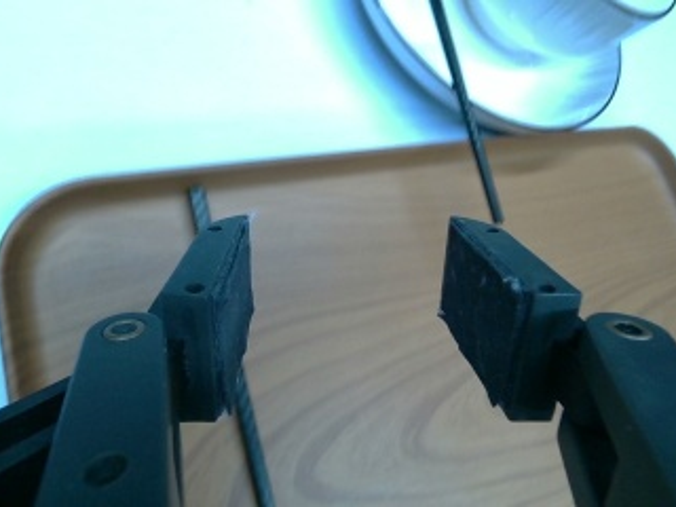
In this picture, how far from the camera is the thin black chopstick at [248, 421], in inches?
About 6.3 inches from the camera.
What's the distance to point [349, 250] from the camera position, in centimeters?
The camera is 19.7 centimeters from point [349, 250].
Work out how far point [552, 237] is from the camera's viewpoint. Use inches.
Approximately 9.9 inches.
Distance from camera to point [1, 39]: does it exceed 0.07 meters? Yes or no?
Yes
